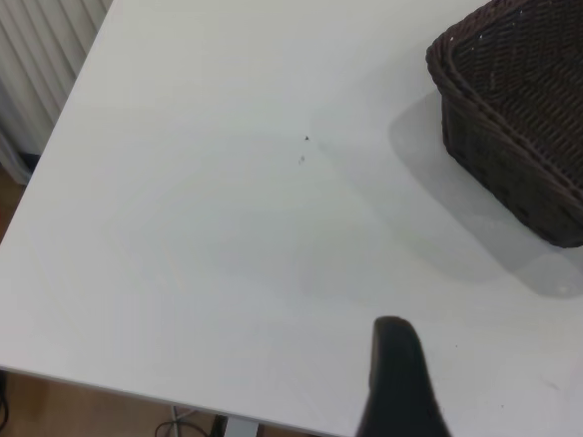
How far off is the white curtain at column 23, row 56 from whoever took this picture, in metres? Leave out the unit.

0.94

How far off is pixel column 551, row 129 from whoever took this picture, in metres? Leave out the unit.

0.52

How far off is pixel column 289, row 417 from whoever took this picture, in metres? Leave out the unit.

0.41

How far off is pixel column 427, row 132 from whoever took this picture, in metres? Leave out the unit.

0.52

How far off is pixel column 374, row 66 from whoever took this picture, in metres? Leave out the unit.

0.55

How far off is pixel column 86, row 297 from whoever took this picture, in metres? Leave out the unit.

0.45

